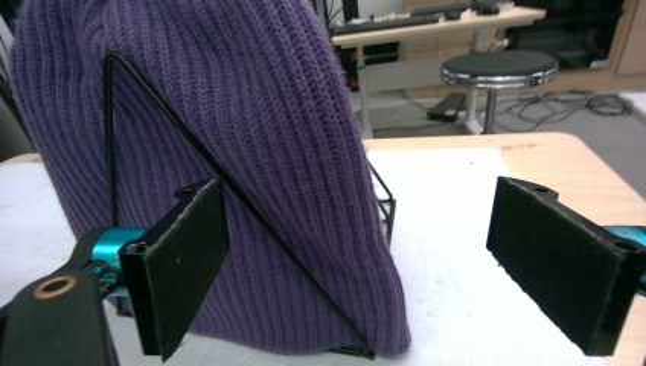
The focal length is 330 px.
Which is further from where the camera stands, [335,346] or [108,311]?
[108,311]

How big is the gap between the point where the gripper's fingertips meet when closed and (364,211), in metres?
0.04

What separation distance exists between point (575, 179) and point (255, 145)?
364 millimetres

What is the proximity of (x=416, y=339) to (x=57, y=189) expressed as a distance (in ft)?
0.76

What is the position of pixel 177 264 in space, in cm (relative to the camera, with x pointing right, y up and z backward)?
(-3.2, -1.8, -7.3)

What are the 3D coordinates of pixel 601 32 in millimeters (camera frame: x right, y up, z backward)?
(1667, 901, -1965)

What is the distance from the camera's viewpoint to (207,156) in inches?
5.88

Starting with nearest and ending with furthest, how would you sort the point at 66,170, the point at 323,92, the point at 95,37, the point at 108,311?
the point at 323,92 < the point at 95,37 < the point at 66,170 < the point at 108,311

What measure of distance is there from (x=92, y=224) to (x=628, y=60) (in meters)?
2.74

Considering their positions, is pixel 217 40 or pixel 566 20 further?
pixel 566 20

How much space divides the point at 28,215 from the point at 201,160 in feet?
1.28

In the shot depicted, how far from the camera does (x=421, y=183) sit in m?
0.35

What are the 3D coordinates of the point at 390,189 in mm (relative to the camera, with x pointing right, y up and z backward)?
(71, -7, -345)

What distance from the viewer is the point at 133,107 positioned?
0.16 m

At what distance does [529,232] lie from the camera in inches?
3.29

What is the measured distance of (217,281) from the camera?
190 millimetres

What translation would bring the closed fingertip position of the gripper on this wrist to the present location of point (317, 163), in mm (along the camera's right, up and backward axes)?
(-11, 16, -18)

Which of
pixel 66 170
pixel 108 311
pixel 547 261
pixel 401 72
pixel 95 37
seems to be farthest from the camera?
pixel 401 72

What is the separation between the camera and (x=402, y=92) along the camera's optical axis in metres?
2.54

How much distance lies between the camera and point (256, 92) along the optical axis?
12.6 cm

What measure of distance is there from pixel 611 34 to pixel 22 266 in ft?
9.10

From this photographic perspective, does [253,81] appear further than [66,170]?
No

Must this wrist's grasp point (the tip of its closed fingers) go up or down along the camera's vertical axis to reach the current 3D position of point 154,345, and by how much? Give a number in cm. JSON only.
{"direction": "down", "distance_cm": 2.5}

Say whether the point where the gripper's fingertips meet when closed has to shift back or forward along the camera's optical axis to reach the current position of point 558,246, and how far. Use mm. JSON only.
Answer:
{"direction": "back", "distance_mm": 38}

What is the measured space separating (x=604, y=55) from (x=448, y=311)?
2.60m

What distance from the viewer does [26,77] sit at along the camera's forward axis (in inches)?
6.30

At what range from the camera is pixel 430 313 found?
215 mm
